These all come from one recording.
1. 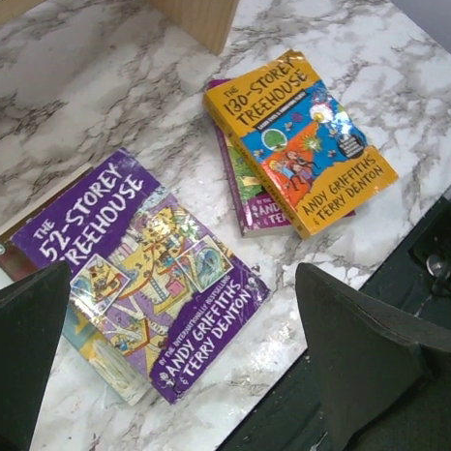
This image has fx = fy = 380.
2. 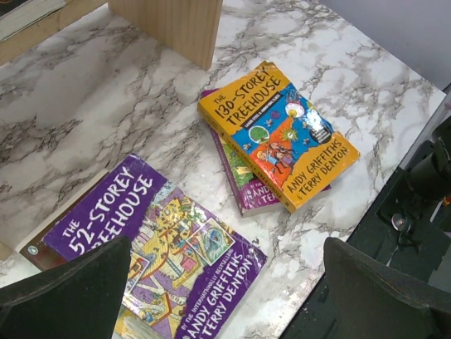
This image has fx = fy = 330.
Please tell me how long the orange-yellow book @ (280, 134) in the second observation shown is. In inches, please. 7.8
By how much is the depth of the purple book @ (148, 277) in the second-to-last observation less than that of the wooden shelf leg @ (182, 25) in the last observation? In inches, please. 6.0
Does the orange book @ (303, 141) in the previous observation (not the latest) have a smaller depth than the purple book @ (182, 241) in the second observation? no
